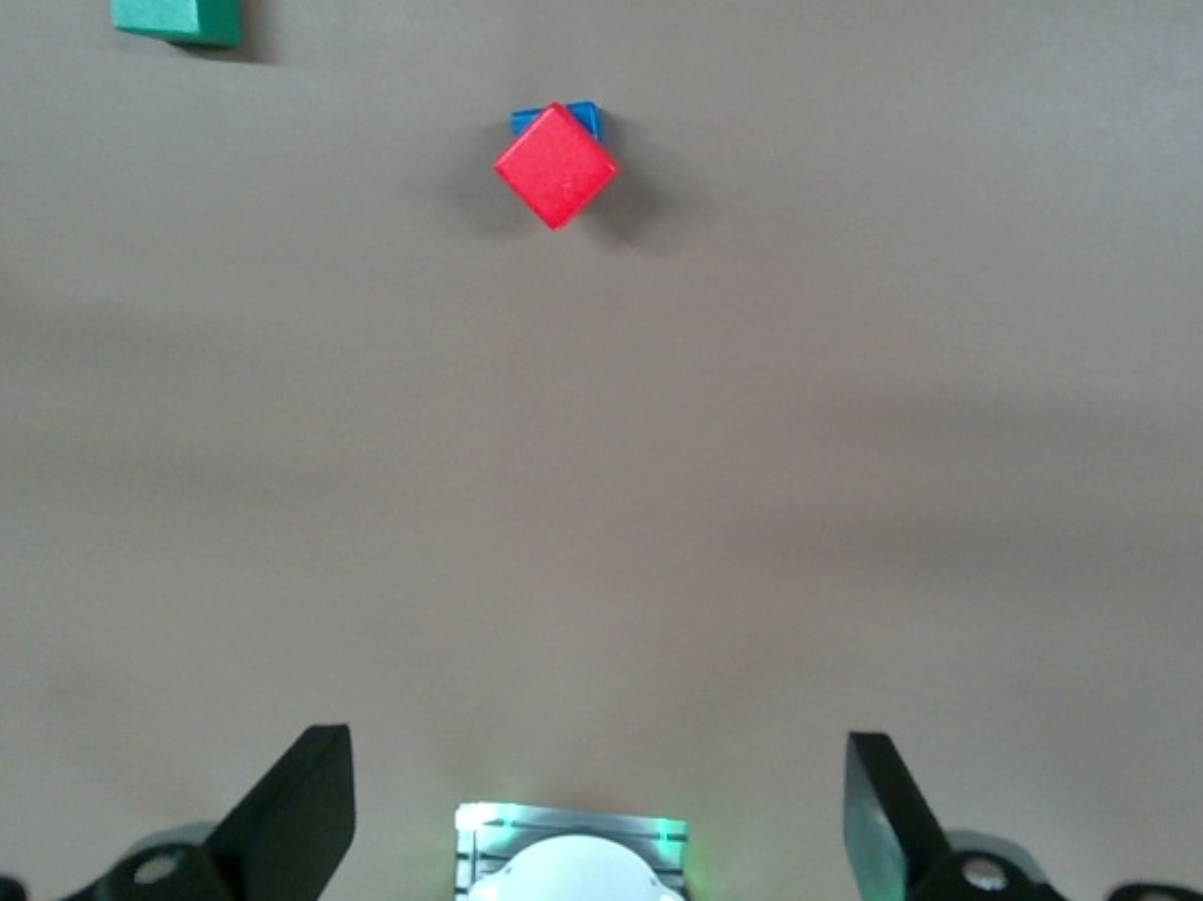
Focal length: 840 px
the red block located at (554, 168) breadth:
0.050m
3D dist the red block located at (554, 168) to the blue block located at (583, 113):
0.054m
